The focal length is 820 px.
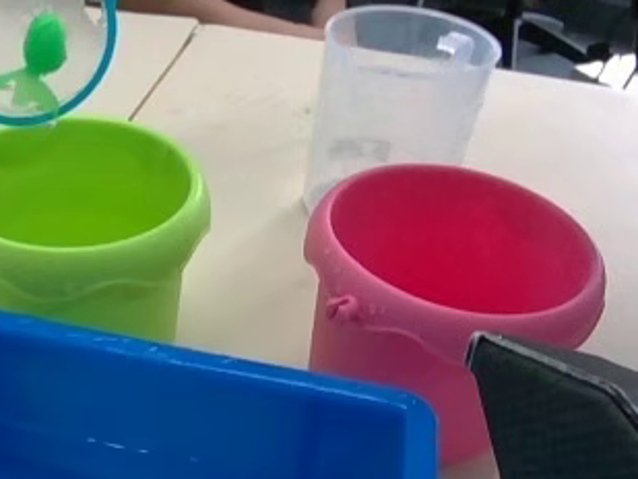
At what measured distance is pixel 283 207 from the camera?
1.692 feet

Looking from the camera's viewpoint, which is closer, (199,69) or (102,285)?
(102,285)

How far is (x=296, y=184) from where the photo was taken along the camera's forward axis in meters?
0.538

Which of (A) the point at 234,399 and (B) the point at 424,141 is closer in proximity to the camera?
(A) the point at 234,399

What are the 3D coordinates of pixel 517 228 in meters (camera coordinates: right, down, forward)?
(0.082, -0.004, 0.362)

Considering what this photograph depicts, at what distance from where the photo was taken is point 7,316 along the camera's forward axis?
267mm

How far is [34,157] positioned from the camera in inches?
14.24

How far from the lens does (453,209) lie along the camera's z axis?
377 mm

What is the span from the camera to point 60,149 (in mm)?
366

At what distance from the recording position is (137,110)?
60.0 cm

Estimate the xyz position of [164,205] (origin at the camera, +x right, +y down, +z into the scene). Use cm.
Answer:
(-6.7, -1.5, 34.9)

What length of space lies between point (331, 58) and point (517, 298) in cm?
17.3

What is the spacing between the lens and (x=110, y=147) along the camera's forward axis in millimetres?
362

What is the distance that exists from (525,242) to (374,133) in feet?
0.433

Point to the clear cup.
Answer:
(399, 100)

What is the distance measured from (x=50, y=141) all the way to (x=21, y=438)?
0.146m

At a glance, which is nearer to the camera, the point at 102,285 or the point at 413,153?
the point at 102,285

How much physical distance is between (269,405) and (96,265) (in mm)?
85
